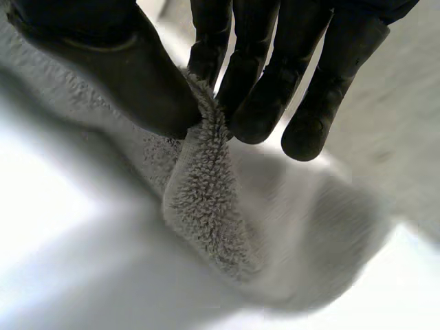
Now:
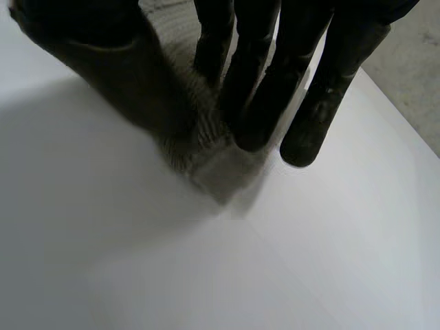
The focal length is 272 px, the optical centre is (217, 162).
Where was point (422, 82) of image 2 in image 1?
out of view
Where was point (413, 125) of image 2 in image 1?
out of view
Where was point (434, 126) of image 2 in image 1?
out of view
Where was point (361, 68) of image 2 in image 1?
[426, 240]
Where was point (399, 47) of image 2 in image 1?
out of view
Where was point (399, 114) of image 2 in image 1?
out of view
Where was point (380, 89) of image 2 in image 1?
out of view
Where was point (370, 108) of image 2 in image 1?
out of view
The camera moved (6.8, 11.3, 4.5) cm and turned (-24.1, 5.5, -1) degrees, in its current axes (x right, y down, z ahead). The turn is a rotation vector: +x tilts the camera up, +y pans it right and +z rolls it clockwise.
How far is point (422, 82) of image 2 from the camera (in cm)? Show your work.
Same point in image 1: out of view, so can't triangulate
Depth by eye ~ 51.2 cm
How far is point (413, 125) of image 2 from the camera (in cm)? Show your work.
Same point in image 1: out of view, so can't triangulate
Depth by eye ~ 54.9 cm
